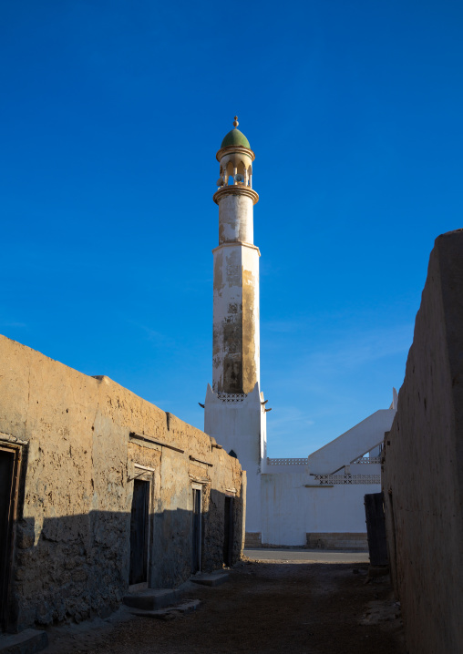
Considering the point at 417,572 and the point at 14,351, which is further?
the point at 14,351

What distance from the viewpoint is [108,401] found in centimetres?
667

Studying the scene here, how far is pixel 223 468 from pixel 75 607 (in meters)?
6.71

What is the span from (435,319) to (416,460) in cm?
158

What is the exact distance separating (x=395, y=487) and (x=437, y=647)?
148 inches

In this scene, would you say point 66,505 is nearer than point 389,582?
Yes

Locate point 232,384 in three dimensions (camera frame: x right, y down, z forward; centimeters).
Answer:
(6, 242, 2453)

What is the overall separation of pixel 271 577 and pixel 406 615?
6637mm

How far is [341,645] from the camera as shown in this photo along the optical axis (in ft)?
17.7

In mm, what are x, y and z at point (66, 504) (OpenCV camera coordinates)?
(-1584, 1697, 5625)

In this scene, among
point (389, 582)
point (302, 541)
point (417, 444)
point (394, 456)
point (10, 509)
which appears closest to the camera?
point (417, 444)

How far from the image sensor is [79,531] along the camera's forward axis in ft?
19.1

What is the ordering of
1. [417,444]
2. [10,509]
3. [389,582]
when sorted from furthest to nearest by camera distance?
[389,582] > [10,509] > [417,444]

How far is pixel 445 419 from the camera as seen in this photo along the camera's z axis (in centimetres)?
253

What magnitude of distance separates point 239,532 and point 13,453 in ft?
31.3

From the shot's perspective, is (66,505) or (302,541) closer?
(66,505)

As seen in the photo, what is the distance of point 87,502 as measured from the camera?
6.04 metres

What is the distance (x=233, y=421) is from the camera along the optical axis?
78.6 ft

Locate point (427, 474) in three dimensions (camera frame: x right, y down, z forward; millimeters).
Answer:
(1084, 812, 3242)

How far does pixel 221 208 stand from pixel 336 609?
21415 mm

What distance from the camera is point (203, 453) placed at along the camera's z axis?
10578 mm

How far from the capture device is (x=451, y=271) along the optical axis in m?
2.48

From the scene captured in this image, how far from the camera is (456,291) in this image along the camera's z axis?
2445mm
